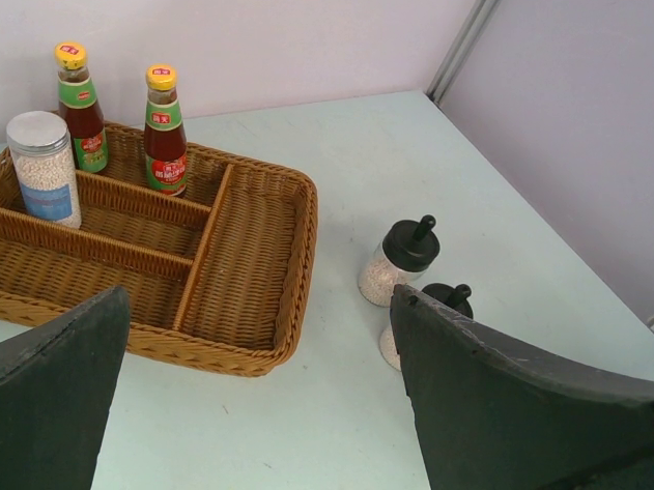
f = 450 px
- Which lies at a shorter distance from the camera: the jar near (37, 137) or the wicker tray?
= jar
